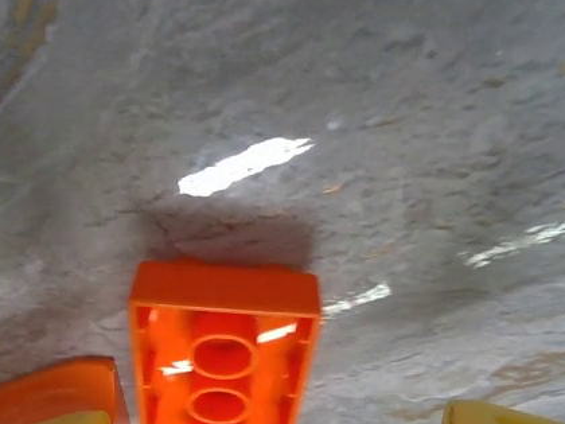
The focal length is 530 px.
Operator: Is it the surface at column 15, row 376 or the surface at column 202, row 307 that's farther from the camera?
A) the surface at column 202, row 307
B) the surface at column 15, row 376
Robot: B
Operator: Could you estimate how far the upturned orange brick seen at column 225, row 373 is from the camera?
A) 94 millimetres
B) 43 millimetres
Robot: A
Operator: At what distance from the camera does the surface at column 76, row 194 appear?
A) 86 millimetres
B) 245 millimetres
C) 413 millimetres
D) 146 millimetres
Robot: A
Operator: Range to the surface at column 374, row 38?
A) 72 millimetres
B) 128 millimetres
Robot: A
